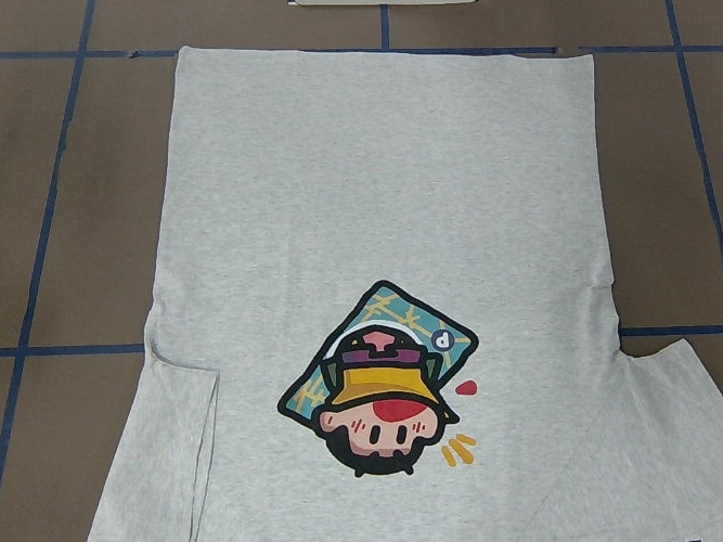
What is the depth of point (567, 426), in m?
0.800
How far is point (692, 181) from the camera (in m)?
0.935
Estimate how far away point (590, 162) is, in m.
0.936
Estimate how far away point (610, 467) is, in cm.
78.2
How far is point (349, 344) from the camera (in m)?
0.824
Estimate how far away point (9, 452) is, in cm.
76.7
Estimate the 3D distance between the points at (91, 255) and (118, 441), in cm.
22.1
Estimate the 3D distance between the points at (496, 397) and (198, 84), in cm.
54.6
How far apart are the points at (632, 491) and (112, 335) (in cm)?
58.2
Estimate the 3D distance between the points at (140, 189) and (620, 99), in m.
0.614
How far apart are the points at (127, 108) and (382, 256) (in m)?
0.381
